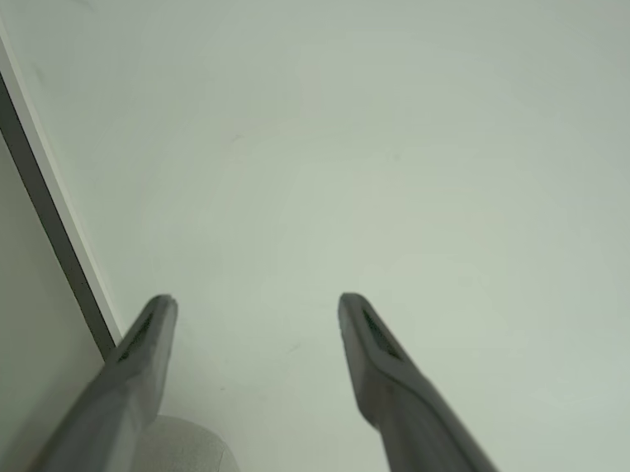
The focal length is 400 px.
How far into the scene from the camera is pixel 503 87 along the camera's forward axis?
0.603 meters

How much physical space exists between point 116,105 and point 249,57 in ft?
0.697

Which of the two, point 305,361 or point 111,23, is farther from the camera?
point 305,361

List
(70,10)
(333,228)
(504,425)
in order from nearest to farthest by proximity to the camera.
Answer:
(70,10) → (333,228) → (504,425)

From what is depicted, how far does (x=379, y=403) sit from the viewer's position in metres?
0.079

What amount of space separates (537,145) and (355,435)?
71.7 centimetres

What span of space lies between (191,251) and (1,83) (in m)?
0.390

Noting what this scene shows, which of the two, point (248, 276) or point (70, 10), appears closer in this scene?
point (70, 10)

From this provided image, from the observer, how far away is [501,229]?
706 millimetres

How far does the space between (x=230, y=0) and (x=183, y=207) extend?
12.11 inches

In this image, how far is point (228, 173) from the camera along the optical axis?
0.639 m

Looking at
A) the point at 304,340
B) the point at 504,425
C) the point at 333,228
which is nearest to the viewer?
the point at 333,228

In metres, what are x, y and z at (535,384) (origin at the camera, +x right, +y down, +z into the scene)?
(0.452, 0.308, 0.878)

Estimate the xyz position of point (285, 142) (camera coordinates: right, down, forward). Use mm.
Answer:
(-46, -140, 622)

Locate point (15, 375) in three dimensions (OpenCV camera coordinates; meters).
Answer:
(-0.482, 0.225, 0.561)

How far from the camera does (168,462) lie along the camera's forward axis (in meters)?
0.556

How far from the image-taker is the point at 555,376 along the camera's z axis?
34.10 inches

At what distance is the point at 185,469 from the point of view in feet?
1.818

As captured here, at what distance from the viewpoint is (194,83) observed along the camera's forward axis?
0.575 metres

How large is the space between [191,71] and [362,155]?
276 mm

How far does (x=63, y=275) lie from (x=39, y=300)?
0.269 feet

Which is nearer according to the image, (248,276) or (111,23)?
(111,23)

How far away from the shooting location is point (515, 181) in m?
0.667
